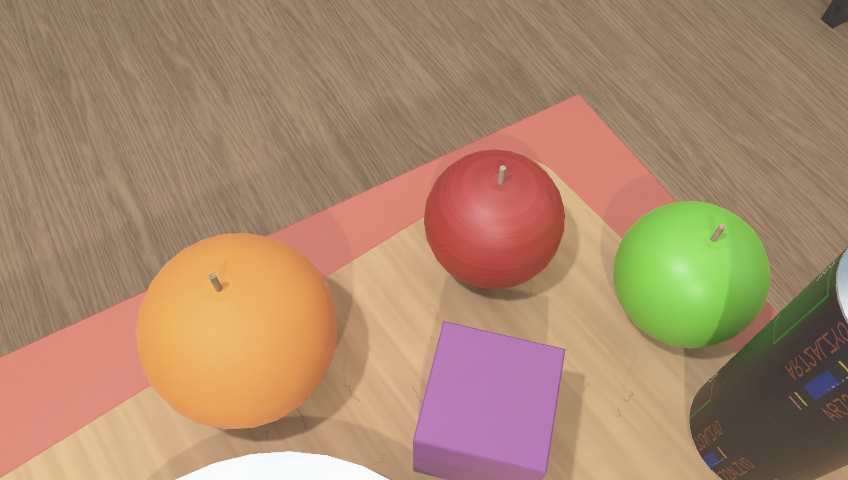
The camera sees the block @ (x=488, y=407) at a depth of 26 cm.
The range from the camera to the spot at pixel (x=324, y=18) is 141 cm.
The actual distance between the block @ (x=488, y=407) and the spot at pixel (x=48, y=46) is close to 140 cm.
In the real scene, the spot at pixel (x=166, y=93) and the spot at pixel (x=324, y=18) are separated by 34 cm, point to point.
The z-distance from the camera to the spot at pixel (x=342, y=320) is 33 cm.
